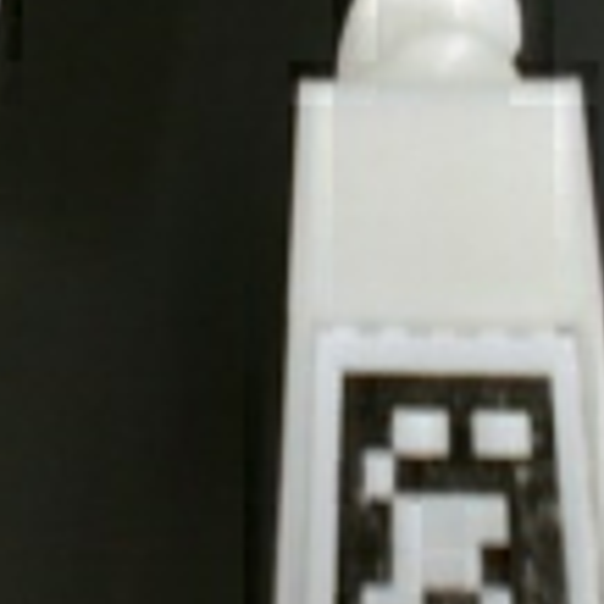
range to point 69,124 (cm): 17.5
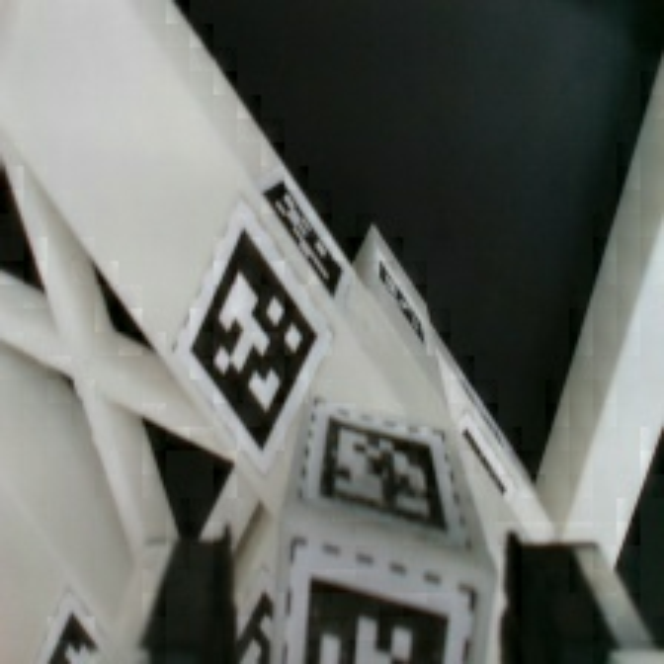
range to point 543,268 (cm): 18.5
